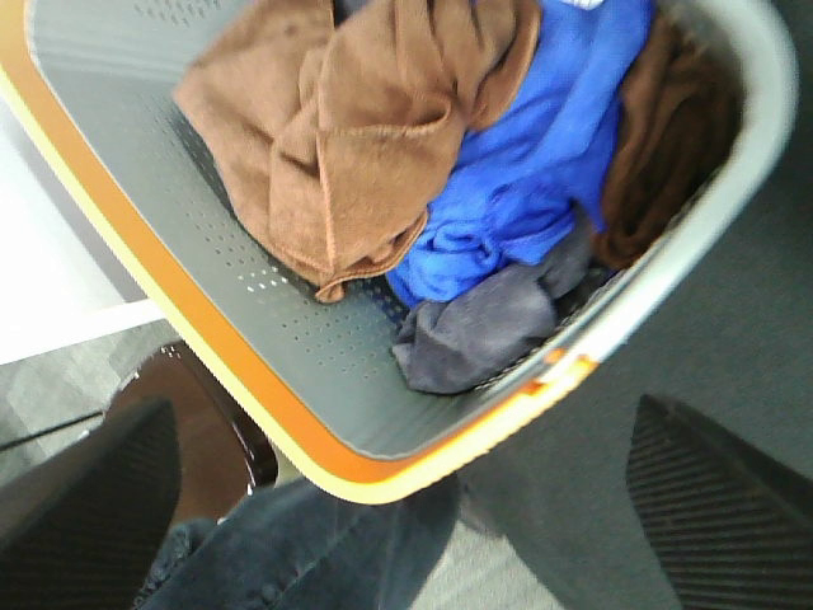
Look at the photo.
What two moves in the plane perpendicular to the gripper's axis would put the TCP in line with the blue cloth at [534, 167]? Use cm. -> right 6.6 centimeters, up 1.4 centimeters
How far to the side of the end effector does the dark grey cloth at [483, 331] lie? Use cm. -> right 4.4 centimeters
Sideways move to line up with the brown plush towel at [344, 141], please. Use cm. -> left 2.6 centimeters
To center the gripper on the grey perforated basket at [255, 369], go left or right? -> left
